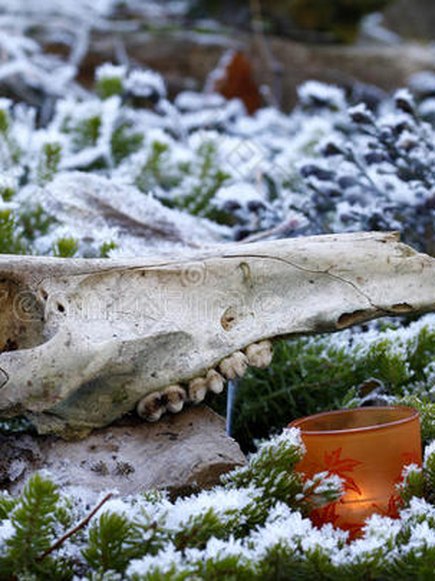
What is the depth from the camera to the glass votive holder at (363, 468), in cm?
125.7
